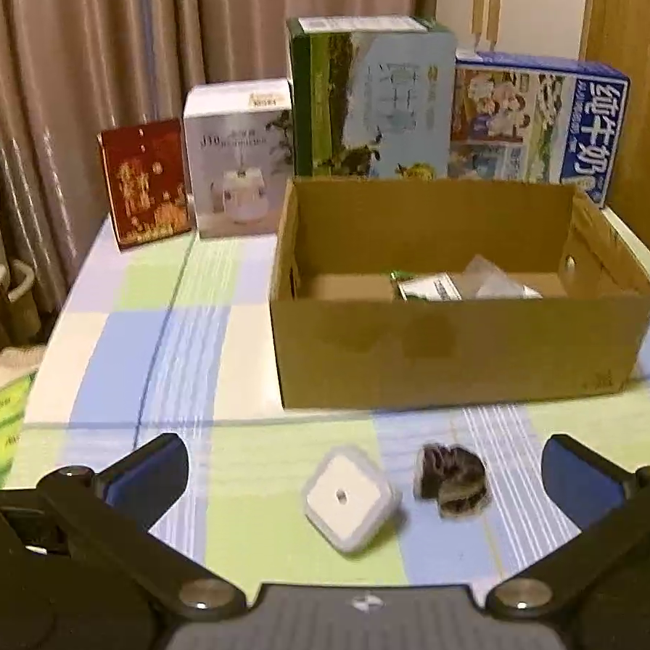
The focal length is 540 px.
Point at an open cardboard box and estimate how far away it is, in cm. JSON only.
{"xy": [453, 347], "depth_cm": 44.2}
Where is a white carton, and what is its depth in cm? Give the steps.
Position in the image: (236, 159)
Endpoints: (185, 161), (292, 156)
Size in pixels = sqrt((292 - 185)^2 + (161 - 156)^2) = 107 px
Real size ≈ 13.4 cm
Distance = focal length * real size / size in pixels = 540 * 13.4 / 107 = 67.6 cm
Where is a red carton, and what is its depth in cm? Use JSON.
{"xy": [144, 181], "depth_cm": 64.1}
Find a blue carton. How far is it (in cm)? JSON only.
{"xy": [539, 120], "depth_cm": 71.2}
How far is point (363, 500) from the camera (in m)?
0.364
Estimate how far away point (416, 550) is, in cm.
37.8
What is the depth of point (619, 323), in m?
0.438
